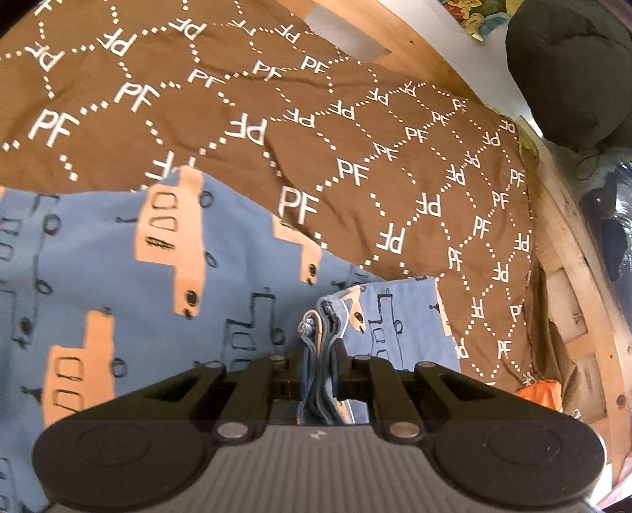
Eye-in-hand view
Input: How far is the blue pants located at (119, 253) from me, looking through this camera in inches? Leave out the unit.
Output: 5.0
Input: what is distance between the brown quilt located at (356, 130) and pixel (345, 241)
Give it in inches. Leave out the unit.
Output: 5.6
Input: What's the depth of the brown quilt located at (356, 130) in this frame in inches? Leave out the unit.
Output: 11.6
Input: is pixel (497, 236) further away than 6 inches from cam
Output: yep
